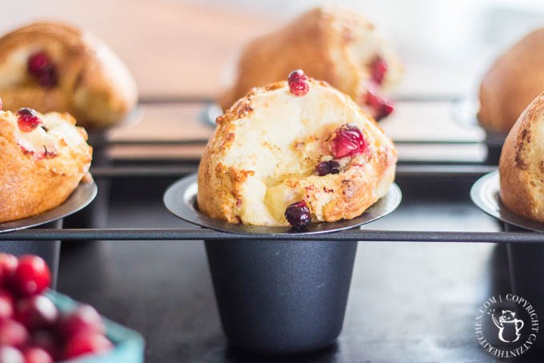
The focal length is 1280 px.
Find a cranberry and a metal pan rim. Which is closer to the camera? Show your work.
Cranberry: pixel (86, 344), depth ≈ 38.4 cm
Metal pan rim: pixel (192, 215), depth ≈ 51.6 cm
Compare the depths: 38.4 < 51.6
Closer: cranberry
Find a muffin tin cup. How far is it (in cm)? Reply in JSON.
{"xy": [278, 276], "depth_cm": 51.6}
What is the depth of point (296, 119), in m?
0.518
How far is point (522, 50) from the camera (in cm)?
63.4
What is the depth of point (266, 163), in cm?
51.3
